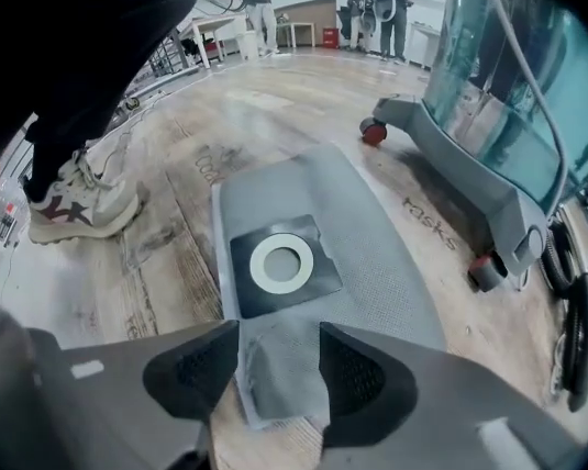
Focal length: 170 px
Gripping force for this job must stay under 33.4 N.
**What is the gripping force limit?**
The gripping force must stay under 33.4 N.

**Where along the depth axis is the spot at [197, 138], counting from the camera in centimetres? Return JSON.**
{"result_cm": 33.8}

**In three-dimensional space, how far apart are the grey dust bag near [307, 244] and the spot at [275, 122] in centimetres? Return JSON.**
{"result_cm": 32.5}

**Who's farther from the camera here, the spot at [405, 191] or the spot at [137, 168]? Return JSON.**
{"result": "spot at [137, 168]"}

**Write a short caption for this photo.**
A gripper hovers over a grey fabric bag lying on a wood-look floor.

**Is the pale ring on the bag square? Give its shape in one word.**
Round

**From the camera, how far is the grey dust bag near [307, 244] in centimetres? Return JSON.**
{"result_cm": 18.4}

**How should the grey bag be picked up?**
Grip it gently by the stiff dark plate so the soft fabric isn't torn.

